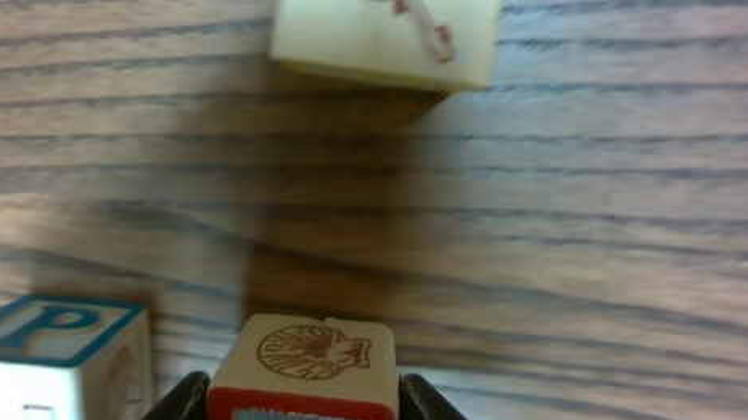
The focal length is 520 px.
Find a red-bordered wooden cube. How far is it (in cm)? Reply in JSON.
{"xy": [303, 390], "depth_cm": 8.2}
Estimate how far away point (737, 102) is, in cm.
9.1
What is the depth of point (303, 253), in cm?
10.6
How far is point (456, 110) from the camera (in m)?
0.097
